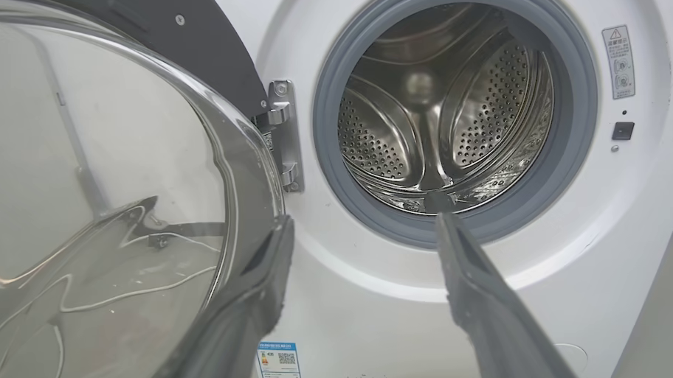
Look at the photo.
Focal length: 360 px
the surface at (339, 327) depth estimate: 56.4cm
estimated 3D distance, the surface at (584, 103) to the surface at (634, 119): 6.8cm
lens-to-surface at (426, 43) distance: 73.7cm
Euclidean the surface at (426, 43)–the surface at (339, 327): 57.6cm
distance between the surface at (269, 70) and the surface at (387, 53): 40.0cm
